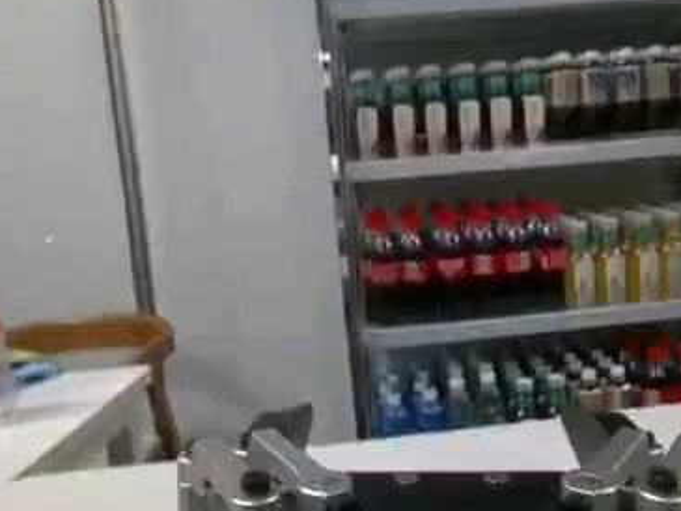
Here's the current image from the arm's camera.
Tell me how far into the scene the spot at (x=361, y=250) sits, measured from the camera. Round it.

approximately 138 centimeters

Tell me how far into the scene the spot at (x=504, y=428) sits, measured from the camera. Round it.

approximately 58 centimeters

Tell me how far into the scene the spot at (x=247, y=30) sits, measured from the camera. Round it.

approximately 183 centimeters

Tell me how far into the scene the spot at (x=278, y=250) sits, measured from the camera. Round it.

approximately 188 centimeters

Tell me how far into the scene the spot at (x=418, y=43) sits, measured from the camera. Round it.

approximately 155 centimeters

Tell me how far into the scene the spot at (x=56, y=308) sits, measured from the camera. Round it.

approximately 195 centimeters

